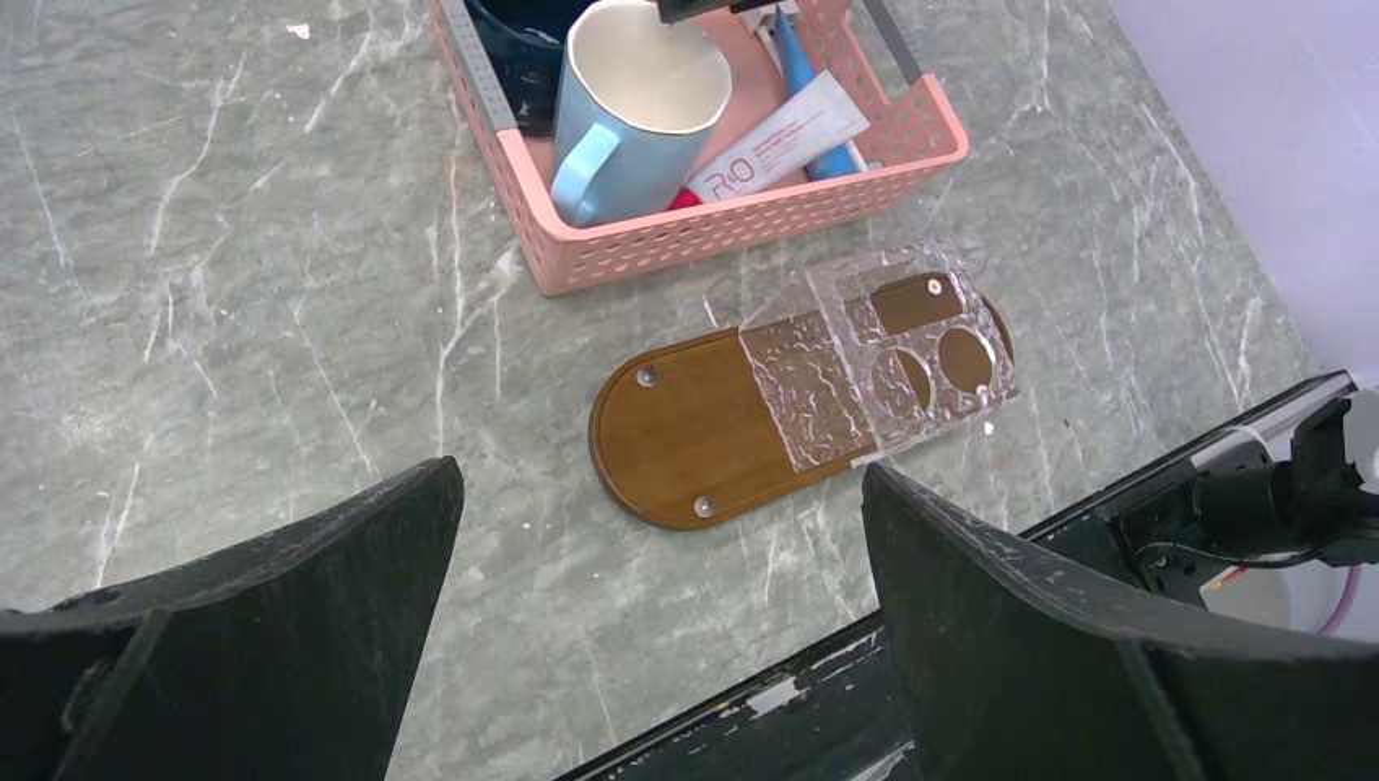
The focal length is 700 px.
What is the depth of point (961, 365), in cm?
46.2
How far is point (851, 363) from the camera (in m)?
0.43
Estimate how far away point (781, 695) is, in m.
0.38
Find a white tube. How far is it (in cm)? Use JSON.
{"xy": [820, 121], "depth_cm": 46.5}
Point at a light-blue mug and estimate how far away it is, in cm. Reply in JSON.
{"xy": [644, 74], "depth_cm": 34.3}
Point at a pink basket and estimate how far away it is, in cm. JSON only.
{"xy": [911, 139], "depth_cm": 47.1}
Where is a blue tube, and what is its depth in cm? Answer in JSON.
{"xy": [792, 57], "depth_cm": 48.6}
